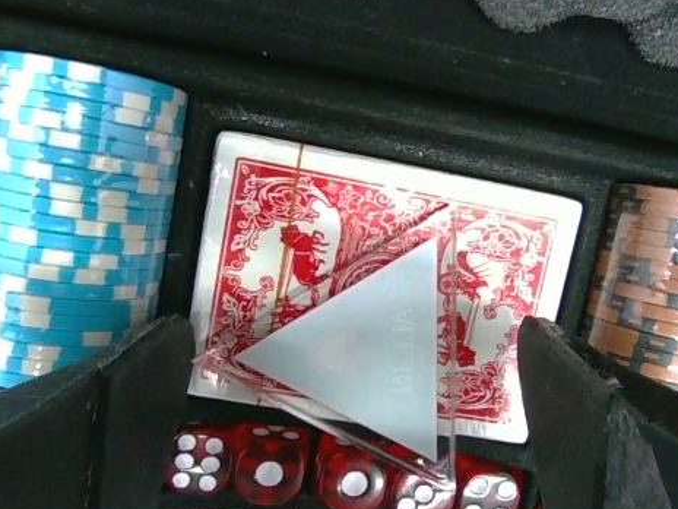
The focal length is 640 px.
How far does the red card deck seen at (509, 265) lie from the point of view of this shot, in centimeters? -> 16 centimetres
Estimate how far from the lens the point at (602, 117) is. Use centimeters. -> 14 centimetres
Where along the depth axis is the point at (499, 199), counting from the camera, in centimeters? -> 15 centimetres
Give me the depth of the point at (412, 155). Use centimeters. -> 15 centimetres
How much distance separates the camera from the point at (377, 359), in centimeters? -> 15 centimetres
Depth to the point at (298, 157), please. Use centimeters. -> 15 centimetres
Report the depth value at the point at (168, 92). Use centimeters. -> 14 centimetres
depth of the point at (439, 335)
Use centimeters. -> 15 centimetres
